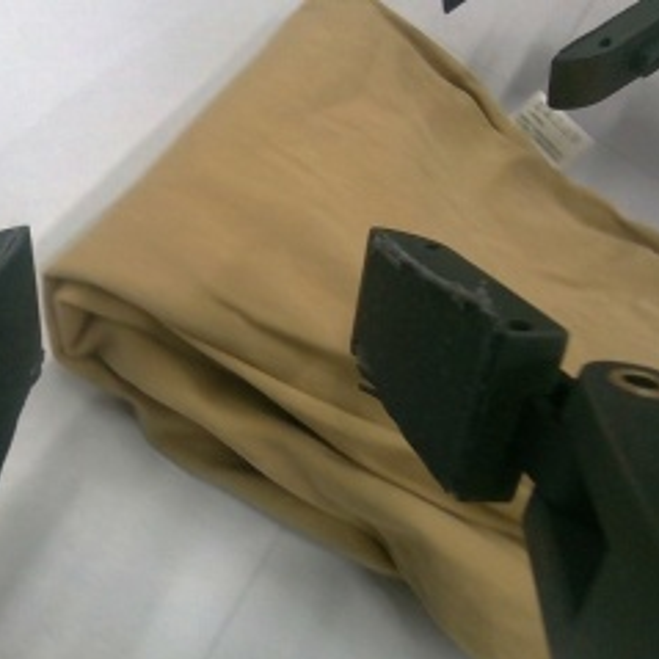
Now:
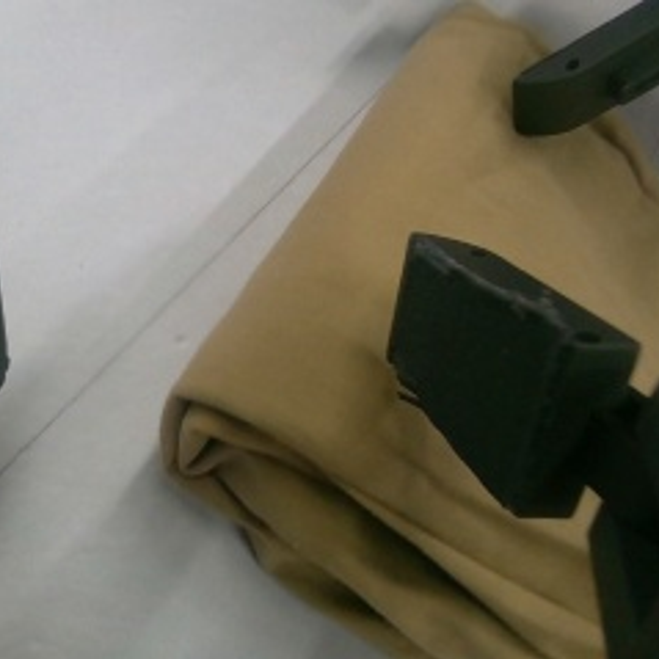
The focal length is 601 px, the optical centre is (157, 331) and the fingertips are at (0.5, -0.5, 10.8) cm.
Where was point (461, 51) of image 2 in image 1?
[322, 24]
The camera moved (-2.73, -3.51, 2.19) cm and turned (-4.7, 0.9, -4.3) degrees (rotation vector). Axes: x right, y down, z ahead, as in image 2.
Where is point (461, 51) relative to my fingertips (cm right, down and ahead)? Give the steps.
Match in image 1: (322, 24)
Lens distortion: small
With the camera's turn undone = (322, 24) rotated by (4.7, -0.9, 4.3) degrees = (345, -26)
Disparity in x = 345 - 461 = -116 px
Pixels from centre = 345 - 157 = 188 px
Depth = (focal length * move right - pixels from centre * move ahead) / disparity = (601 * (-2.73) - 188 * 2.19) / (-116) = (-1640.73 - 411.72) / (-116) = -2052.45 / (-116) = 17.7 cm
Right of the camera ~ 9.1 cm
Down from the camera ~ -8.4 cm
Offset = (right, down, depth) - fingertips = (9.1, -8.4, 17.7) - (0.5, -0.5, 10.8) = (8.6, -7.9, 6.9) cm
Between the fingers? no
